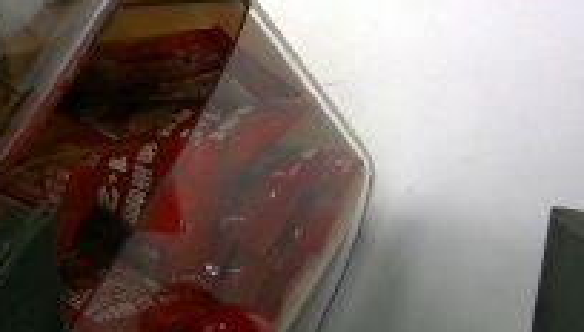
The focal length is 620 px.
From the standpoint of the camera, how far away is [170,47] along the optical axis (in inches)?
5.11

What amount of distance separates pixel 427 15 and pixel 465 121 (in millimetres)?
52

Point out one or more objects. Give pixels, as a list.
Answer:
- red packets (144,210)
- clear door (247,227)

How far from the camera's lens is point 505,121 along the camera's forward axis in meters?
0.178

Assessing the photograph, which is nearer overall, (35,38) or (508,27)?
(35,38)

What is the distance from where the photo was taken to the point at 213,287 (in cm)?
12.7

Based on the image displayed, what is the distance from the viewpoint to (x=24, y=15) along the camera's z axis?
0.314 ft

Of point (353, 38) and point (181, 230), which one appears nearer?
point (181, 230)

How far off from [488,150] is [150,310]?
0.343 ft

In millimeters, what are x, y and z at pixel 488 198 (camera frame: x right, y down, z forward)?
(51, 9, 166)

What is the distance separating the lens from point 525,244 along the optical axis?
0.154 meters

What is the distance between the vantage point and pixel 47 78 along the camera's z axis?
0.092 metres

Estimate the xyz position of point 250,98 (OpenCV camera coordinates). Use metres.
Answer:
(-0.009, -0.014, 0.132)

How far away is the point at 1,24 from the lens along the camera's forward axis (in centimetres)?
9.2

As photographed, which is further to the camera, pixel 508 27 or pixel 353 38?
pixel 353 38

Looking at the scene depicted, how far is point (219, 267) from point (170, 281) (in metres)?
0.012

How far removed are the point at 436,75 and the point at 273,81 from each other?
83 mm

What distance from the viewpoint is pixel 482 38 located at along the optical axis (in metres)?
0.201
